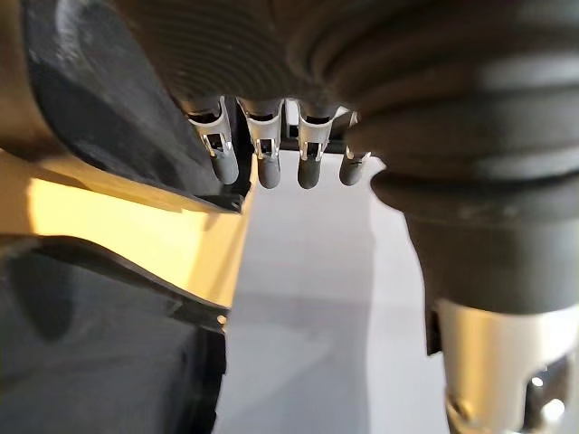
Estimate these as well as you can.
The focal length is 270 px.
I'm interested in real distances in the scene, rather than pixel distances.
Question: How much is the distance from the spot at pixel 129,221 to the spot at pixel 251,127?
Answer: 3.9 inches.

Question: Depth of the spot at pixel 133,28 from the viewer?
Answer: 2.5 inches.

Question: What distance separates the spot at pixel 54,209 from the camera?
Answer: 4.6 inches.

